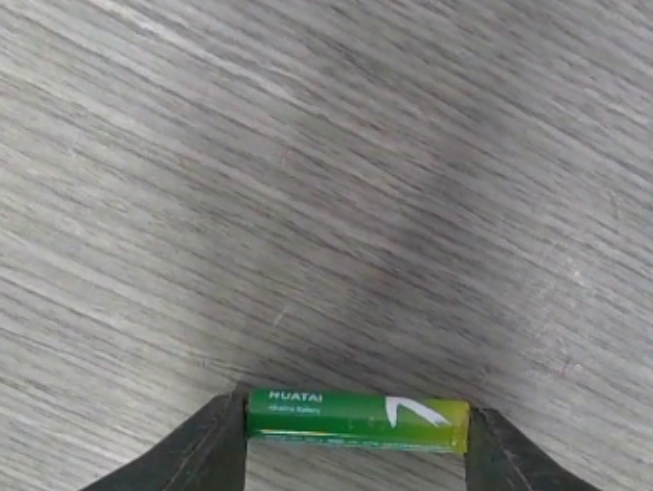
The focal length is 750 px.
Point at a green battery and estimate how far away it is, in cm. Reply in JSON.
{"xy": [334, 419], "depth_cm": 14.3}
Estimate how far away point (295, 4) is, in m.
0.127
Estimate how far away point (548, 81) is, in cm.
13.1
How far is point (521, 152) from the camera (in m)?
0.135
